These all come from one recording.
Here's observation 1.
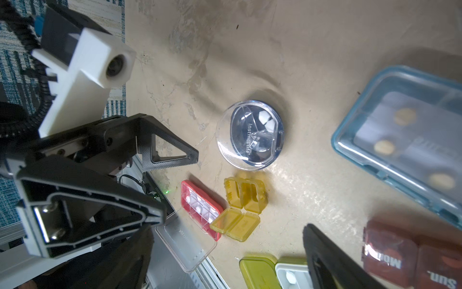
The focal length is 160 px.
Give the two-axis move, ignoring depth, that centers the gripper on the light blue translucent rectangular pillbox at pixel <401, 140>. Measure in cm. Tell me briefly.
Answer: Translate 12.8 cm right and 3.5 cm up.
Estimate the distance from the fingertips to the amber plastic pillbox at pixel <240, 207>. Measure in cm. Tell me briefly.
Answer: Distance is 13.3 cm.
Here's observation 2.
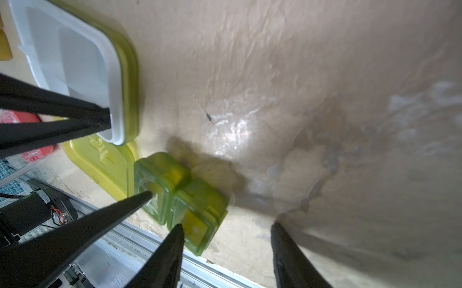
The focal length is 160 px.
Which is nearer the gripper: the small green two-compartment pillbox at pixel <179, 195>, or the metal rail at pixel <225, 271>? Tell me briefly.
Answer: It would be the small green two-compartment pillbox.
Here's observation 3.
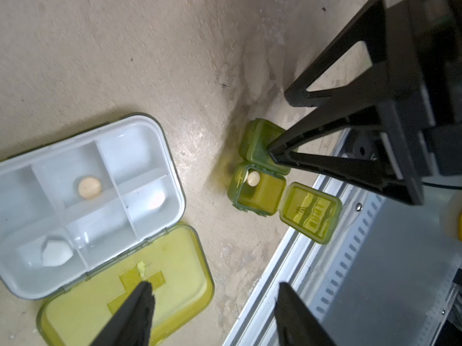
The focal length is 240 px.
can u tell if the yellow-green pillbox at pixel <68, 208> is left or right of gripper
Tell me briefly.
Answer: Left, no doubt.
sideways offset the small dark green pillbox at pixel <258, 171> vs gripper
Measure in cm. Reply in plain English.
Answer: Roughly 2.9 cm right for the small dark green pillbox at pixel <258, 171>.
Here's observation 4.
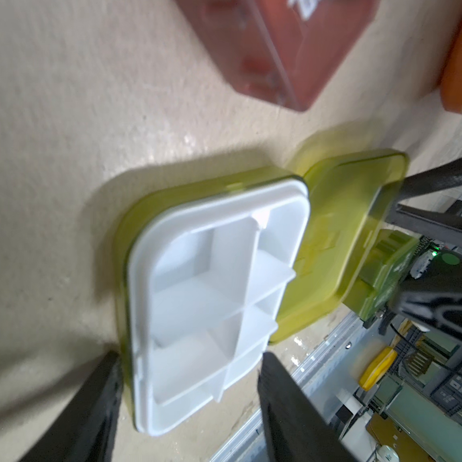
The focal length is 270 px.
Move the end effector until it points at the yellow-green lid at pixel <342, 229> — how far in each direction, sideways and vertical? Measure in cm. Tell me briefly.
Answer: The move is 7.7 cm right and 1.9 cm up.
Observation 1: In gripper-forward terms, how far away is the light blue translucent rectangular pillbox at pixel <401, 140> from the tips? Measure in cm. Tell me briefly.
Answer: 4.8 cm ahead.
